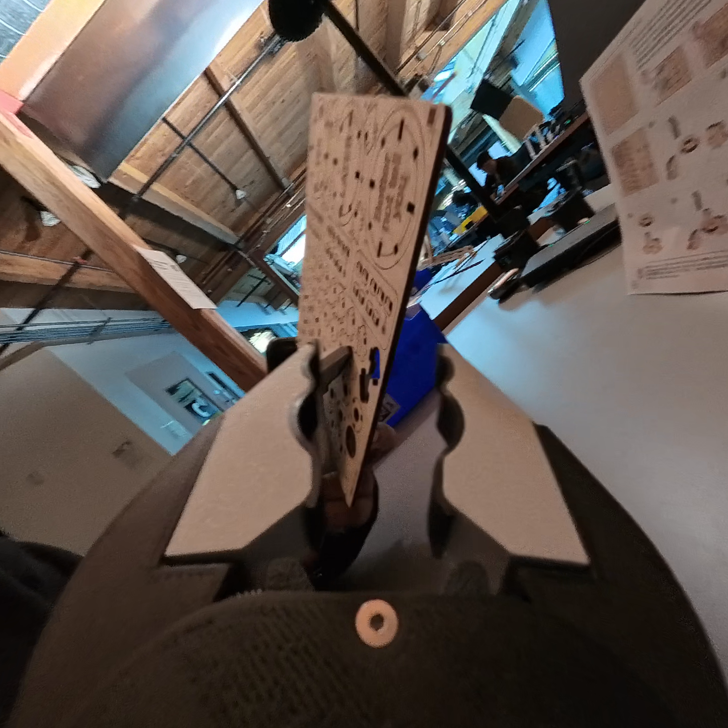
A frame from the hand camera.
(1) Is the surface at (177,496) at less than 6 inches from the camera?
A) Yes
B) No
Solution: A
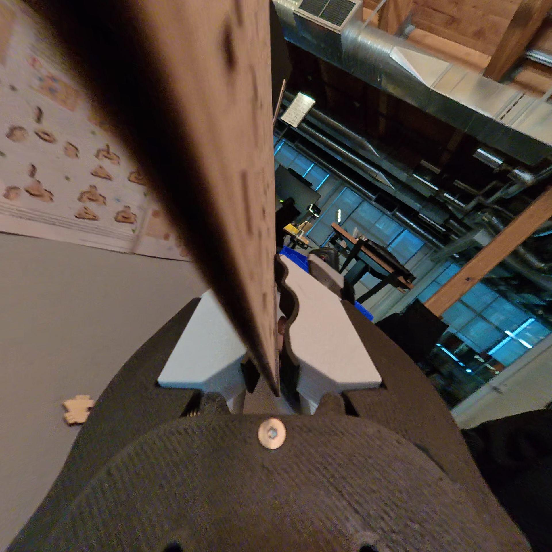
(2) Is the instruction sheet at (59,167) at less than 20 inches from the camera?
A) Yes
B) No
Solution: A
